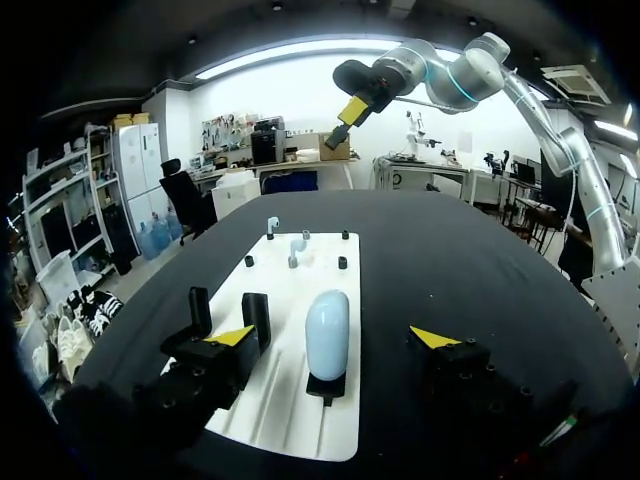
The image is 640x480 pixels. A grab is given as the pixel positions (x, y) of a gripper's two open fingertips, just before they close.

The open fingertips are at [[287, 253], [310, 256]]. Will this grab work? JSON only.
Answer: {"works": true}

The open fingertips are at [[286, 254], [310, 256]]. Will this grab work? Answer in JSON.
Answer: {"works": true}

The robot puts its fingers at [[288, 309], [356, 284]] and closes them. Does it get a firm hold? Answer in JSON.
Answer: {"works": false, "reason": "misses"}

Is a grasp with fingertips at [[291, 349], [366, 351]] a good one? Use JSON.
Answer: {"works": true}

